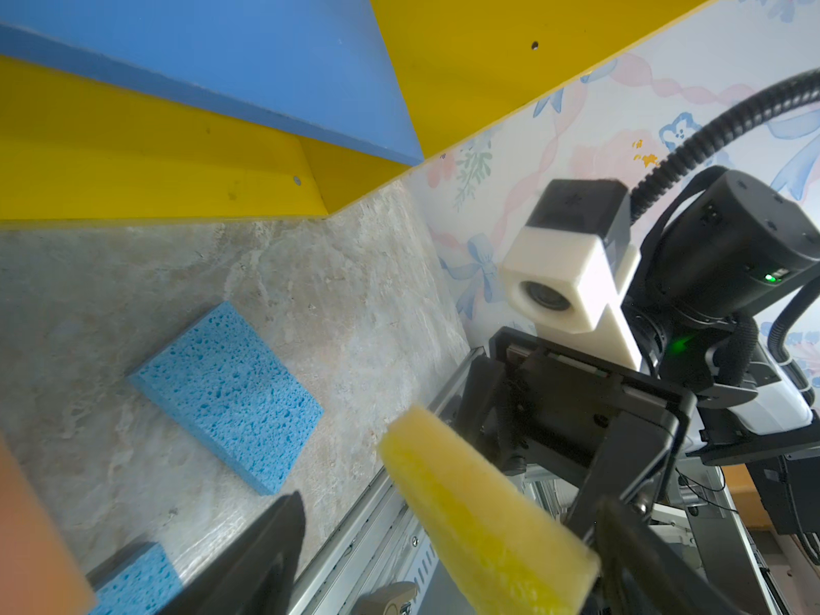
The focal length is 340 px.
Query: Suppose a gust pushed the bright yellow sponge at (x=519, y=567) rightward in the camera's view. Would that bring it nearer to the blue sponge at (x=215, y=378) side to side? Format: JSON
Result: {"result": "no"}
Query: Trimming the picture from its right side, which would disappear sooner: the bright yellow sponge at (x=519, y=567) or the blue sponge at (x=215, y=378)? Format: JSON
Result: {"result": "the bright yellow sponge"}
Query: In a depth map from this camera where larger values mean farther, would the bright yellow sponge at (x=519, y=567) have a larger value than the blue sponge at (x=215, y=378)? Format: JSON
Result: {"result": "no"}
